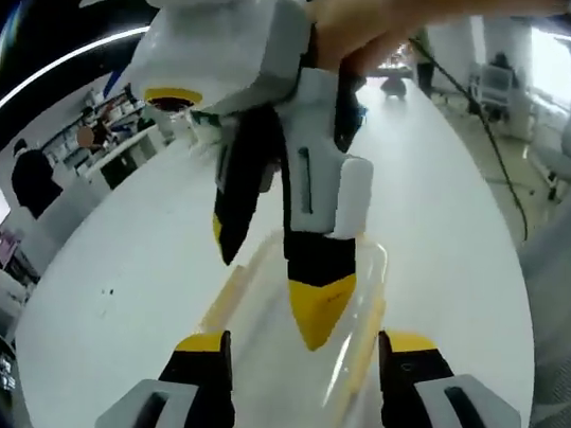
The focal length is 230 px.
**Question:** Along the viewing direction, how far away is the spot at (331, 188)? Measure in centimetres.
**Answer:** 8.3 cm

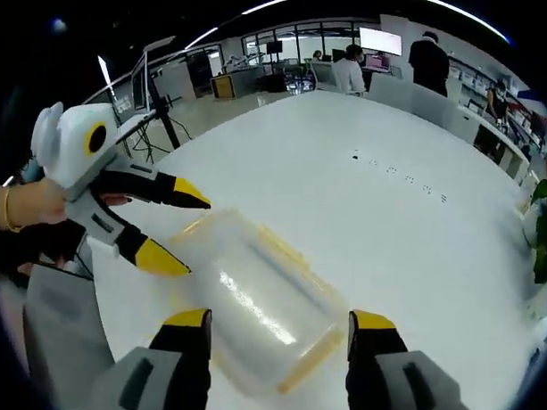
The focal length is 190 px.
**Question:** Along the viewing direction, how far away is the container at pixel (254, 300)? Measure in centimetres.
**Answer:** 19.7 cm

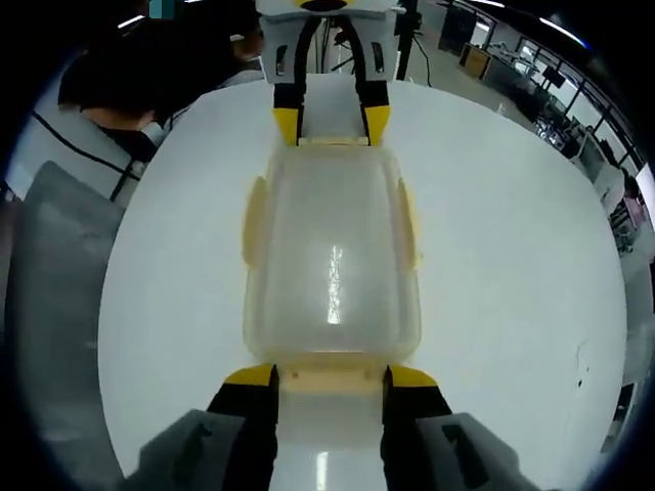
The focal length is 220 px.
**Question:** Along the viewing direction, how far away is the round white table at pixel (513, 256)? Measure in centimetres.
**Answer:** 15.1 cm

